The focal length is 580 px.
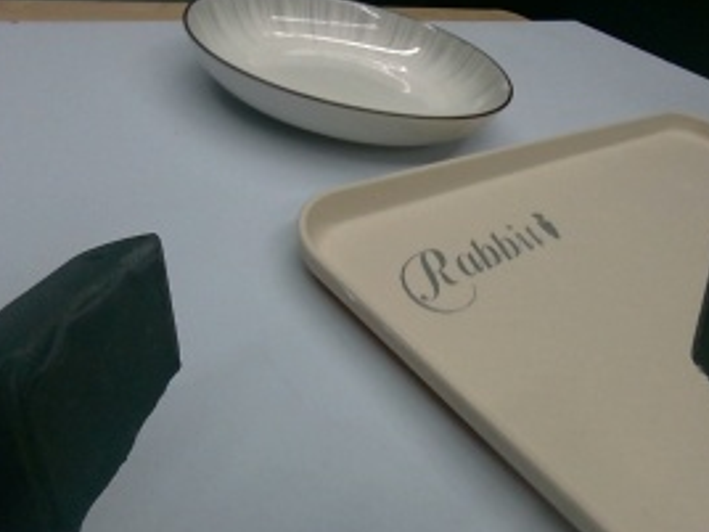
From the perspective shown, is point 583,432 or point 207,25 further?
point 207,25

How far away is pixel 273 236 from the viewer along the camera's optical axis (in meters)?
0.221

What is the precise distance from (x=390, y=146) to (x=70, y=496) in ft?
0.853

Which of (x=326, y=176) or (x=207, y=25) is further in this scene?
(x=207, y=25)

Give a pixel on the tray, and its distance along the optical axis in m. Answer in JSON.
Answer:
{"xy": [630, 350], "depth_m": 0.204}

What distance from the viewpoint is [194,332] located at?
174mm

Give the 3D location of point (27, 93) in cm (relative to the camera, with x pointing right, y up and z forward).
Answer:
(-14.6, 7.7, 27.1)

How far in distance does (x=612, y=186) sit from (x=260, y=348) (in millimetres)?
238

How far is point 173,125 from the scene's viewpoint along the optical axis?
274 millimetres

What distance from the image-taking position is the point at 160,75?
31.6 cm

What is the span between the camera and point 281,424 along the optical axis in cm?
15.3

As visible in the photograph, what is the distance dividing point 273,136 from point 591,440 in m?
0.201

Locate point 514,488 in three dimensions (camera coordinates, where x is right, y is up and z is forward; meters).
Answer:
(0.043, -0.060, 0.149)

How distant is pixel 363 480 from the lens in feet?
0.473

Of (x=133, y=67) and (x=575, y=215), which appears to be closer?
(x=575, y=215)

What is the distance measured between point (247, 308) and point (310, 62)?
24.4 centimetres

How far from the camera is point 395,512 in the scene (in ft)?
0.455

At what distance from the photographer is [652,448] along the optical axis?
0.168 meters
